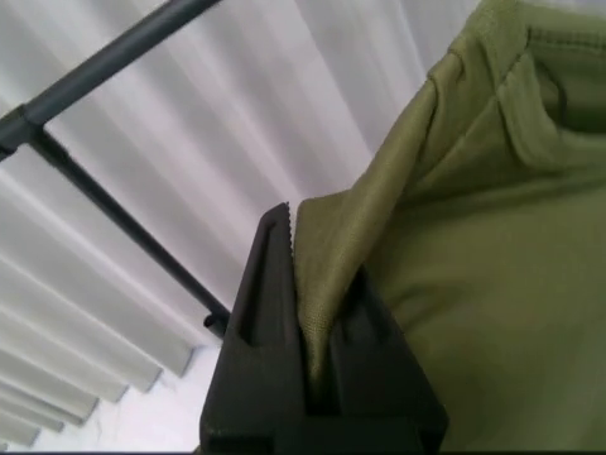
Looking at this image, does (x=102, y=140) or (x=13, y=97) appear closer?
(x=13, y=97)

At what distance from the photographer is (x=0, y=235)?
1038 millimetres

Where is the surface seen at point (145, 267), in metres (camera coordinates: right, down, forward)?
(-0.496, 0.126, 1.251)

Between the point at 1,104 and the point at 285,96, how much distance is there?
2.168ft

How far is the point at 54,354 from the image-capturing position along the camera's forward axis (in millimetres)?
1374

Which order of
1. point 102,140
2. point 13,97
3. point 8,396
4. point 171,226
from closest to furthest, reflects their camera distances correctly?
point 13,97 < point 102,140 < point 171,226 < point 8,396

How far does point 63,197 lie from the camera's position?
1.047 meters

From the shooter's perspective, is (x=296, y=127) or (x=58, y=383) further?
(x=58, y=383)

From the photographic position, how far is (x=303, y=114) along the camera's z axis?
3.561 ft

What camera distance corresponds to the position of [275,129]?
1.072 metres

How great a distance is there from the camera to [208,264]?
1.286 m

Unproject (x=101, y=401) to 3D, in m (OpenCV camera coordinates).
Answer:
(-0.856, 0.741, 1.655)

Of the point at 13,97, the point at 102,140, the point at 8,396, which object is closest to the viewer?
the point at 13,97

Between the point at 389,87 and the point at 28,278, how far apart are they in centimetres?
116.4

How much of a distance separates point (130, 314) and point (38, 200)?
1.655 ft

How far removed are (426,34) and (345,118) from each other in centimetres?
26.6

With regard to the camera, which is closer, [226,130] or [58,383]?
[226,130]

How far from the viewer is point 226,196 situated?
3.877 ft

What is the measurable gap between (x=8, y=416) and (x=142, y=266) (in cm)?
99.6

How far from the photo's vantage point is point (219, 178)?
113.7cm

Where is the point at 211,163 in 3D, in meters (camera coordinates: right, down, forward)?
(-0.251, -0.175, 1.103)

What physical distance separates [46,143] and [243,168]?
0.757 meters

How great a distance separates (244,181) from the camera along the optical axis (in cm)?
117.2
